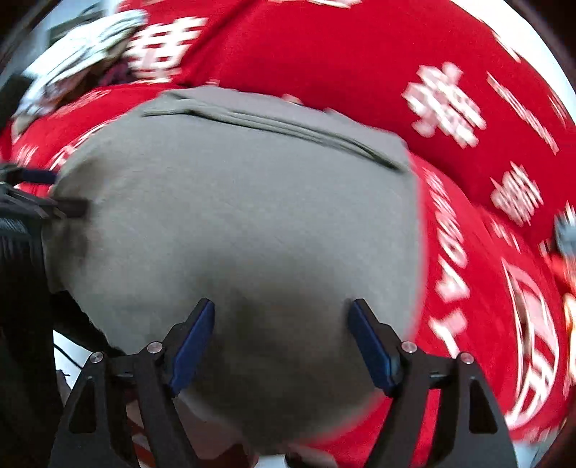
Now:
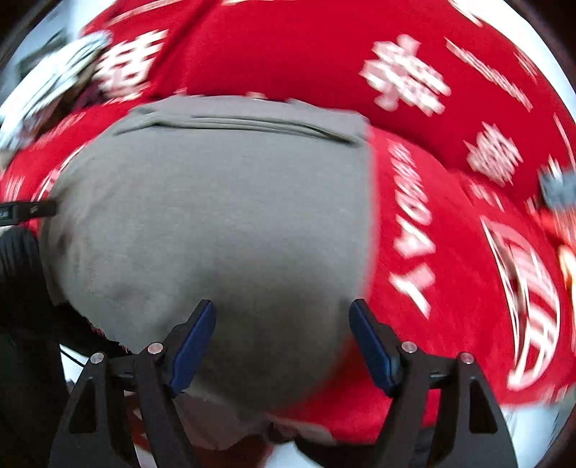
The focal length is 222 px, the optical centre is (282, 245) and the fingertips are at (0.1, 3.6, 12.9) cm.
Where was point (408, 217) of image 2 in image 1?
[449, 259]
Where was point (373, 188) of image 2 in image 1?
[421, 224]
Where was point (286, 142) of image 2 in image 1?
[329, 155]
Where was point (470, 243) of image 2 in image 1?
[494, 287]
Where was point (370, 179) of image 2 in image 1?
[417, 213]
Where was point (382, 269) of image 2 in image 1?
[425, 314]
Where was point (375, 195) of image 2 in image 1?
[422, 233]
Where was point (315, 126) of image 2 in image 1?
[363, 145]
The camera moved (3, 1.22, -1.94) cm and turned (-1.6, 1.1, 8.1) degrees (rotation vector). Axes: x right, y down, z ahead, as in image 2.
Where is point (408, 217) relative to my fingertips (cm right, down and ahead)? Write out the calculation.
Match in image 1: (449, 259)
Lens distortion: too large to triangulate
Estimated depth ~ 18.5 cm
Right of the camera ~ 11.9 cm
Down from the camera ~ -2.7 cm
From the fingertips = (right, down, depth) - fingertips = (11.9, -2.7, 18.5) - (0.1, 3.6, 12.9) = (11.8, -6.3, 5.6) cm
Between the fingers? no
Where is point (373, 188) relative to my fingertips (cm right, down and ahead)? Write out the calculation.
Match in image 1: (421, 224)
Lens distortion: too large to triangulate
Estimated depth ~ 20.0 cm
Right of the camera ~ 8.9 cm
Down from the camera ~ -5.6 cm
From the fingertips = (right, down, depth) - fingertips = (8.9, -5.6, 20.0) - (0.1, 3.6, 12.9) = (8.8, -9.2, 7.1) cm
Between the fingers? no
